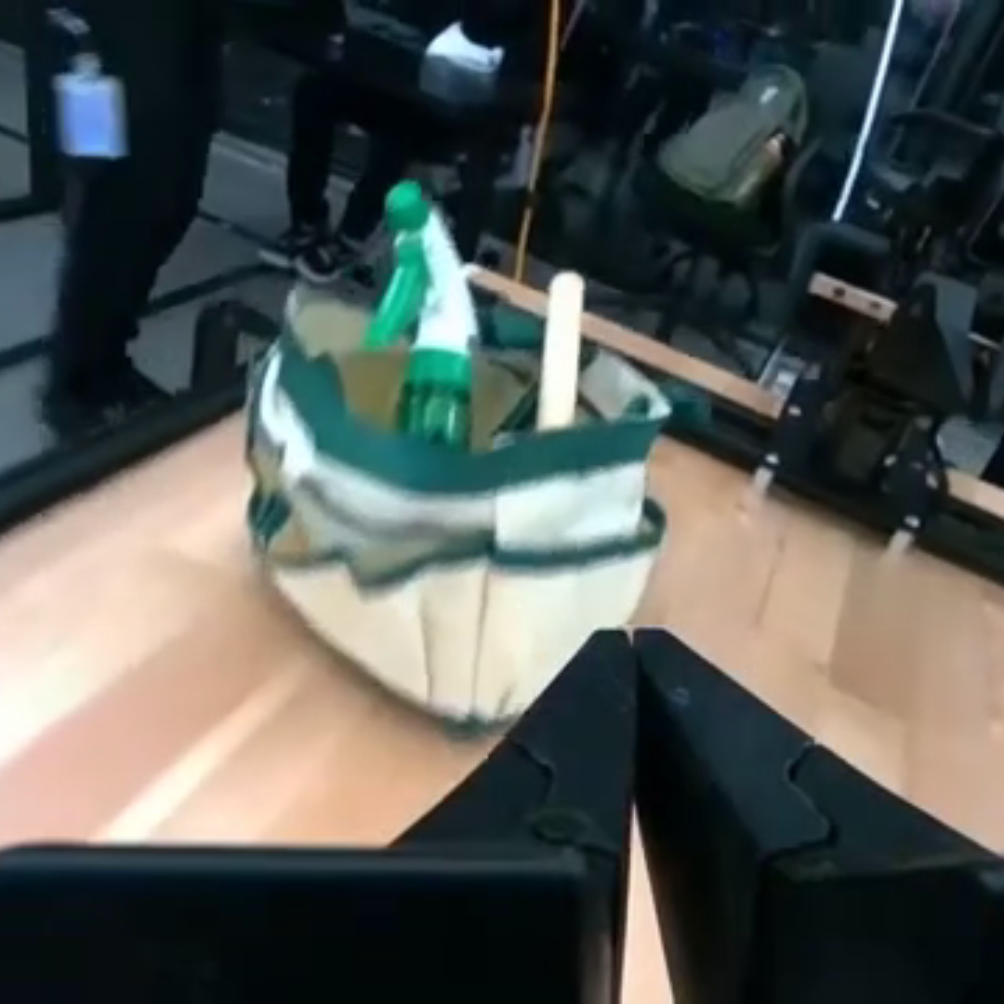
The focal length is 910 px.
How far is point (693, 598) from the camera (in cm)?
51.4
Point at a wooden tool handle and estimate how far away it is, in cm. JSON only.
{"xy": [561, 363], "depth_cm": 40.6}
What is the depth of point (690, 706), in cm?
8.3
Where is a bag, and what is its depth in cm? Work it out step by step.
Pixel: (720, 157)
Edges: (689, 191), (806, 92)
Apparent span = sqrt((806 - 689)**2 + (191 - 92)**2) = 153 px
Physical span ~ 46.0 cm
Depth = focal length * physical span / apparent span = 910 * 46.0 / 153 = 273.6 cm
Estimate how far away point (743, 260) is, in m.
2.665
